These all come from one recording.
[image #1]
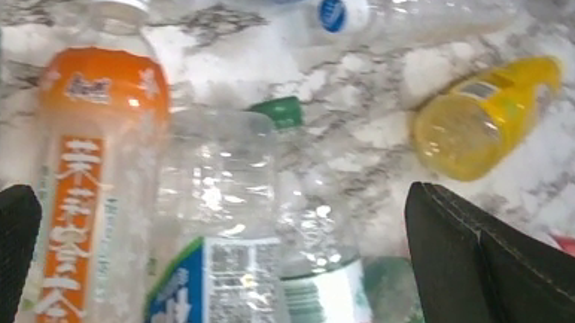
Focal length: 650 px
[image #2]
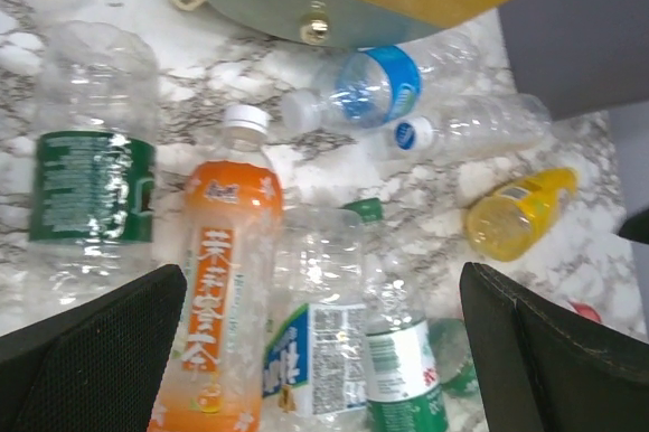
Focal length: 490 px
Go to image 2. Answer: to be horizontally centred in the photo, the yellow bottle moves left.
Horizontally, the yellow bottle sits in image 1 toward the right.
